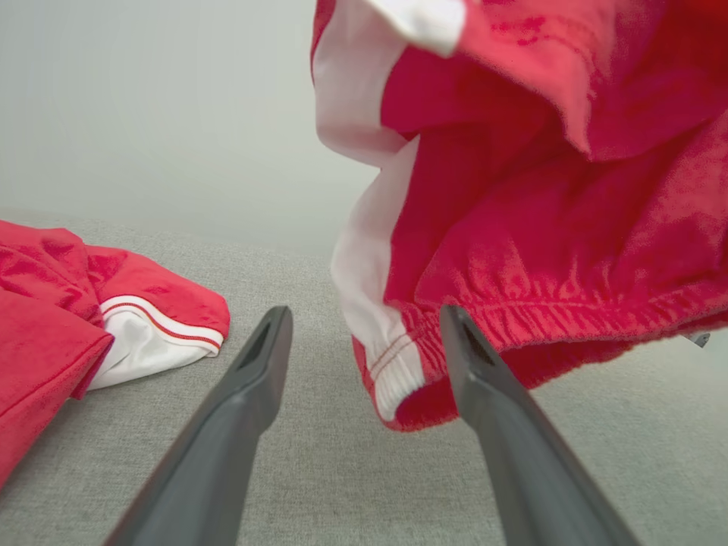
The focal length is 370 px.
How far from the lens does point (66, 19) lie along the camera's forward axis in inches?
21.64

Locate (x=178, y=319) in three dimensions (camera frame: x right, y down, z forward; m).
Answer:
(-0.123, 0.031, 0.249)

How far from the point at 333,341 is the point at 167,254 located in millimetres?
186

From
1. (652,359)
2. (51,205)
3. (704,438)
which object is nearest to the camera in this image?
(704,438)

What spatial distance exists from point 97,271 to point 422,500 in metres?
0.27

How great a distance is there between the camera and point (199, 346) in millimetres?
239

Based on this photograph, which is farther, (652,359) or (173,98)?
(173,98)

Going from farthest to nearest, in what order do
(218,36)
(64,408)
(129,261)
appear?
1. (218,36)
2. (129,261)
3. (64,408)

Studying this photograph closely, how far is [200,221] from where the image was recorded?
0.73m

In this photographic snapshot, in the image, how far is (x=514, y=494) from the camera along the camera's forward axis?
59 millimetres

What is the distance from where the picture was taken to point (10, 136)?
0.61 m

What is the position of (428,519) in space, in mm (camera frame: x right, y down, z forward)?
(34, 132, 191)

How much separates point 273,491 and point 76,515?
8.3 centimetres

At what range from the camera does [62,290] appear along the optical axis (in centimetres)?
20.2

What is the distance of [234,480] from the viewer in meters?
0.07

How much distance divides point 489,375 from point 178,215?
752 millimetres

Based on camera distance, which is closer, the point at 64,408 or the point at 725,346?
the point at 64,408

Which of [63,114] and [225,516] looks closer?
[225,516]

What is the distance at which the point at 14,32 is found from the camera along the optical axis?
0.55m

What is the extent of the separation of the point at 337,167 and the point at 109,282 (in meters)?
0.53

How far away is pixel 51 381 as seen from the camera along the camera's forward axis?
15.9 centimetres

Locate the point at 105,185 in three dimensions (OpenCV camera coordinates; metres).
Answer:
(-0.458, -0.155, 0.671)

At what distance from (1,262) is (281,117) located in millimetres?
540
